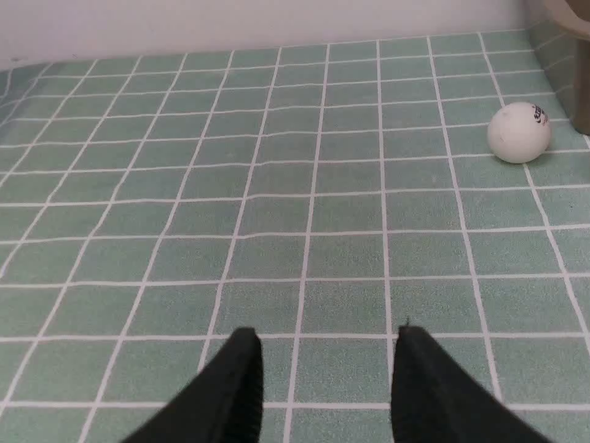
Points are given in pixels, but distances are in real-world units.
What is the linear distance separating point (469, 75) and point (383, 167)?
0.147 meters

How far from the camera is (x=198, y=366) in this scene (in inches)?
11.34

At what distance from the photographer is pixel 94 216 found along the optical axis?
388 mm

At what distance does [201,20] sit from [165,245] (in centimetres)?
28.6

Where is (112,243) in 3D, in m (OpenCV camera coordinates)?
(-0.118, 0.014, 0.366)

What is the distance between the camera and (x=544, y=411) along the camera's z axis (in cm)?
24.8

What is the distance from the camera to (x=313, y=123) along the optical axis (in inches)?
17.63

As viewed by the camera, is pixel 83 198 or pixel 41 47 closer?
pixel 83 198

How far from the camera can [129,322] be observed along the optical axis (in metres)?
0.315

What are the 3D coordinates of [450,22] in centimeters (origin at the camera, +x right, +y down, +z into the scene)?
(15.1, -19.4, 54.0)

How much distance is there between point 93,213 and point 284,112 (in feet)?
0.565

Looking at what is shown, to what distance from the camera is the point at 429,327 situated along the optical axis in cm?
28.9

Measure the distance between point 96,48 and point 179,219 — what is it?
29.6 centimetres

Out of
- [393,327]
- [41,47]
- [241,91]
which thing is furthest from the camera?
[41,47]

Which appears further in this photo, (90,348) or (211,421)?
(90,348)

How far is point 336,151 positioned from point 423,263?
12.9 centimetres

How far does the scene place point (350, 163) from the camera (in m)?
0.403

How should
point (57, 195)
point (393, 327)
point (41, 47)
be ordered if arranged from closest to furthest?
point (393, 327) < point (57, 195) < point (41, 47)

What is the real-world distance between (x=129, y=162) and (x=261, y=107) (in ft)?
0.388

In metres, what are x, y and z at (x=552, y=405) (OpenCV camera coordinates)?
(0.118, 0.084, 0.250)

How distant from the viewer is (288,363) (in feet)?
0.925

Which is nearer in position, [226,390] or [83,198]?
[226,390]

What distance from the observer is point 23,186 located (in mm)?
423
